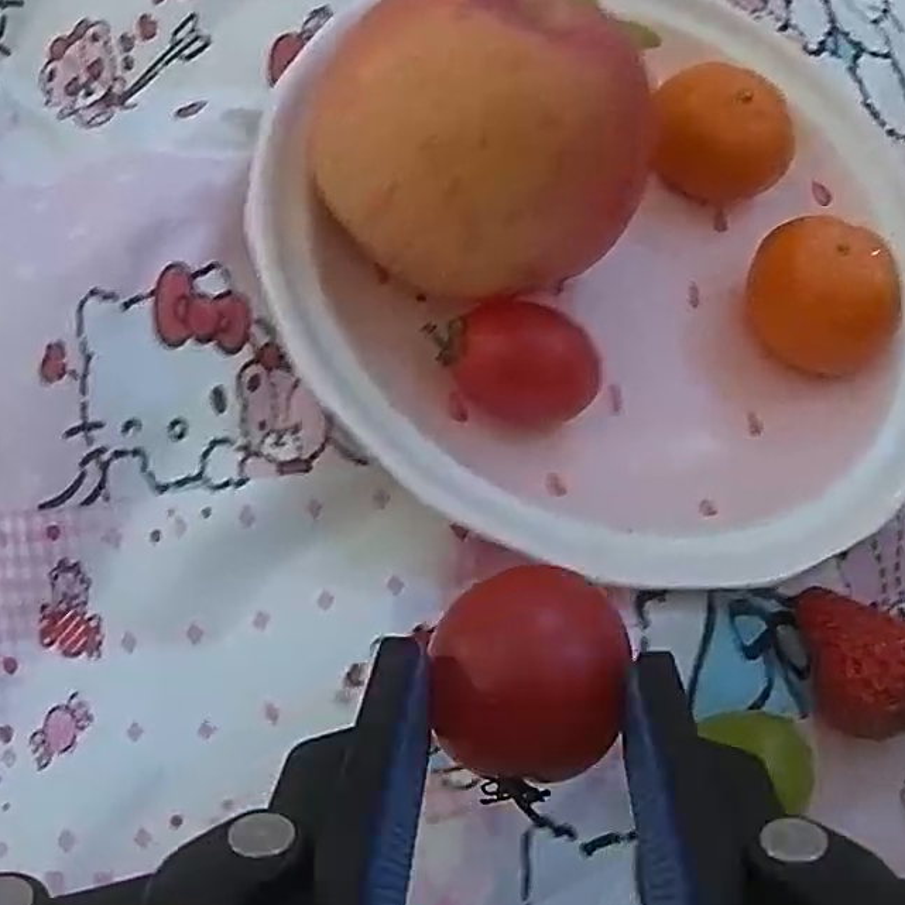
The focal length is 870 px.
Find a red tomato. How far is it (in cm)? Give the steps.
Position in the image: (527, 669)
Opposite edges: (530, 564), (530, 781)
Apparent size = 781 - 564 = 217 px
Physical size: about 3.3 cm
Distance from the camera = focal length * physical size / apparent size = 870 * 3.3 / 217 = 13.2 cm
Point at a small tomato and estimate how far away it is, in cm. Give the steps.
Position in the image: (527, 363)
Opposite edges: (453, 349), (599, 387)
Apparent size = sqrt((599 - 453)^2 + (387 - 349)^2) = 151 px
Physical size: about 3.5 cm
Distance from the camera = focal length * physical size / apparent size = 870 * 3.5 / 151 = 20.2 cm
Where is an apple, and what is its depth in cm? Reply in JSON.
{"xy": [476, 129], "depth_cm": 16.2}
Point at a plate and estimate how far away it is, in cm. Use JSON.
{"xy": [842, 538], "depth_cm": 19.7}
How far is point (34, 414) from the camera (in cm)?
16.8
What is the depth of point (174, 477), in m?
0.18
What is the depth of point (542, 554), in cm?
17.6
